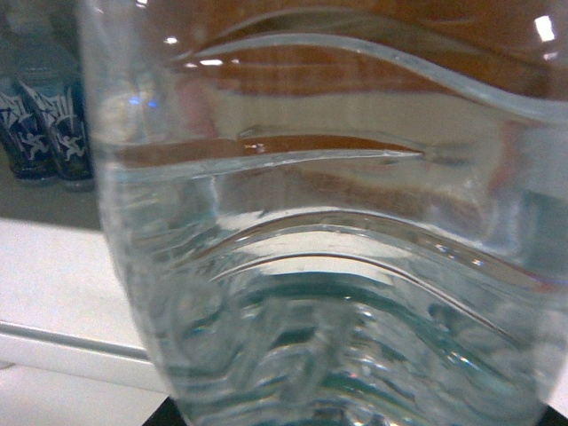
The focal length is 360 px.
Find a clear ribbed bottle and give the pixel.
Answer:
[336, 265]

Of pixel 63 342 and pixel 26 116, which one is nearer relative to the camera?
pixel 63 342

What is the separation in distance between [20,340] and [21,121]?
11.67 inches

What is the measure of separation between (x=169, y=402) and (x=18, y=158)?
0.531 m

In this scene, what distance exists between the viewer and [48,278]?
0.348 metres

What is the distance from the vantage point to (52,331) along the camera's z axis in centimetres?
29.4

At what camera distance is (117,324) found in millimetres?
300

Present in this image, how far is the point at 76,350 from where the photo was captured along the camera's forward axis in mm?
288

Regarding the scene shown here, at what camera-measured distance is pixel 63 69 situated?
40.5 cm

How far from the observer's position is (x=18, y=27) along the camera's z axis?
15.58 inches

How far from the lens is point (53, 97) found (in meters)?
0.411

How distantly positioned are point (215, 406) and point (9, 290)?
14.00 inches

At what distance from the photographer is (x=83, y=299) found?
32.4 cm

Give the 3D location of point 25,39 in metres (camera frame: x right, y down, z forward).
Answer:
(-0.298, -0.205, 0.396)

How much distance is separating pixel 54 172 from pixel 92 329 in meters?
0.304

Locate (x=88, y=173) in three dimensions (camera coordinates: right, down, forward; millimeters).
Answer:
(-271, -64, 473)
